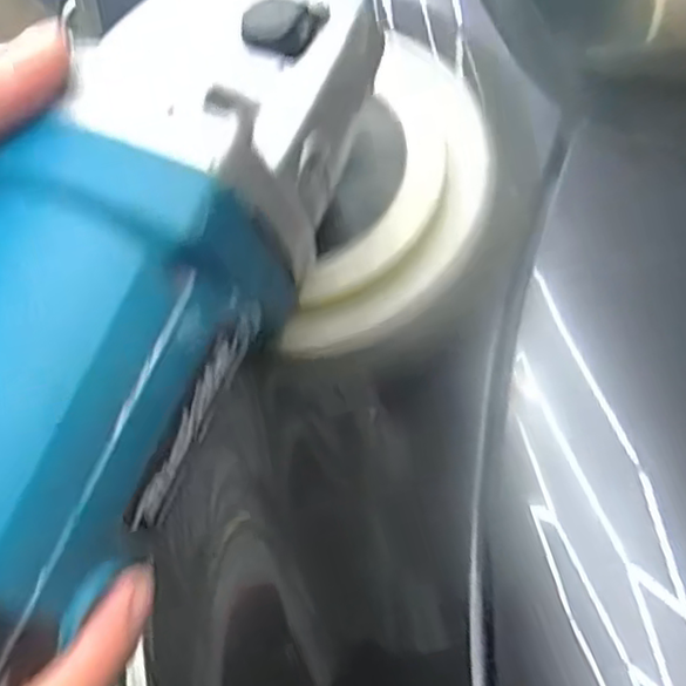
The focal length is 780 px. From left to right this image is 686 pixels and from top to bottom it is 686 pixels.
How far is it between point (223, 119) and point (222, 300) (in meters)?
0.05

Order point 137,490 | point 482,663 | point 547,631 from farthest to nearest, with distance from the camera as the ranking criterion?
point 547,631 > point 482,663 > point 137,490

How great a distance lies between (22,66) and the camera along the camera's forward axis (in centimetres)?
19.8

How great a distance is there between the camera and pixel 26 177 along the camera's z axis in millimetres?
201

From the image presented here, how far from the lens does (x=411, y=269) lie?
0.30 meters

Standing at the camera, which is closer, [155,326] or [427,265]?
[155,326]

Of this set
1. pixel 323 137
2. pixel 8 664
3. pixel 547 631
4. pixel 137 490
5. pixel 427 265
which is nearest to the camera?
pixel 8 664

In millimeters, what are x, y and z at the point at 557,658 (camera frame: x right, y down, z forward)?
(172, 259, 650)

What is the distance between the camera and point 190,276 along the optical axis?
0.646ft

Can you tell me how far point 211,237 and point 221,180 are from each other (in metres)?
0.01

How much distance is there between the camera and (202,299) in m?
0.20

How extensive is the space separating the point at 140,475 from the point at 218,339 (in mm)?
43

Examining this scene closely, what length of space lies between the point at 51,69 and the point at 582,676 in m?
0.62

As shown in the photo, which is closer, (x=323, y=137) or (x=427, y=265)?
(x=323, y=137)

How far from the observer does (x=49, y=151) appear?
199 millimetres

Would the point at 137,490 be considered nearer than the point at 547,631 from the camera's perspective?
Yes

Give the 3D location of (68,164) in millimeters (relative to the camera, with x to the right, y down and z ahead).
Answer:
(-72, -46, 197)

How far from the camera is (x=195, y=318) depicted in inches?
7.99

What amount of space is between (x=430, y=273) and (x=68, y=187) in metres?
0.15

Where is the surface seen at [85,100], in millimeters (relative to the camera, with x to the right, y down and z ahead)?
(-69, -64, 201)

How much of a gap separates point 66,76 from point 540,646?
0.60 meters

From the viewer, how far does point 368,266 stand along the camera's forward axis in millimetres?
298

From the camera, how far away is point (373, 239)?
0.976 ft
